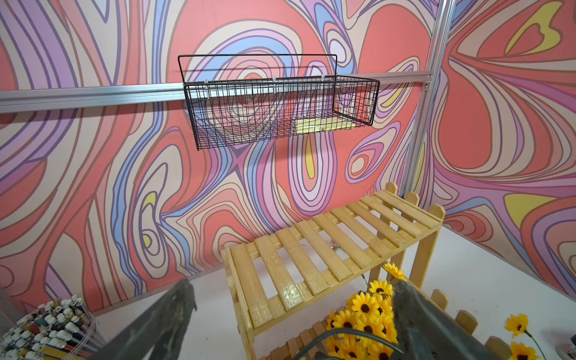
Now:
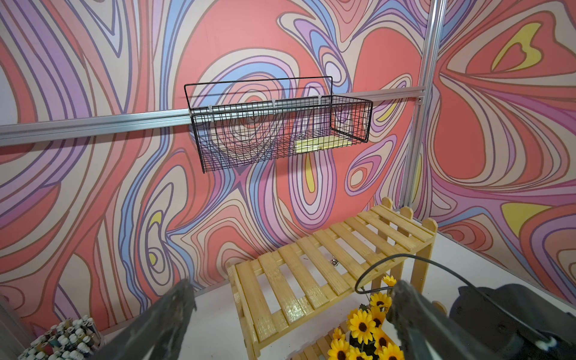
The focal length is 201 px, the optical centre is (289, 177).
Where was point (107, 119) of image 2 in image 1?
[96, 90]
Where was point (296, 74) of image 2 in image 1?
[298, 50]
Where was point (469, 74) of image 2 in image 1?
[480, 58]
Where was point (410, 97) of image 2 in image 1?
[417, 81]
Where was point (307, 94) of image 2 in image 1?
[309, 73]
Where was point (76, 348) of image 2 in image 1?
[64, 328]
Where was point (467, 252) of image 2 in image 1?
[467, 242]
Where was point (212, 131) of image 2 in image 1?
[208, 109]
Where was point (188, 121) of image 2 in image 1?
[182, 97]
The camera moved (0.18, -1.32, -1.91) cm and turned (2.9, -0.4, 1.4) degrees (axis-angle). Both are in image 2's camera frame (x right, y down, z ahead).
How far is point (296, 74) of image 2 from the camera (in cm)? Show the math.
In image 1: (298, 50)
Lens distortion: small, but non-square pixels can throw off triangulation
Depth by eye ≈ 55.1 cm
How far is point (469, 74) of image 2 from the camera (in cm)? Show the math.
In image 1: (480, 58)
Lens distortion: small, but non-square pixels can throw off triangulation
Depth by eye ≈ 61.2 cm
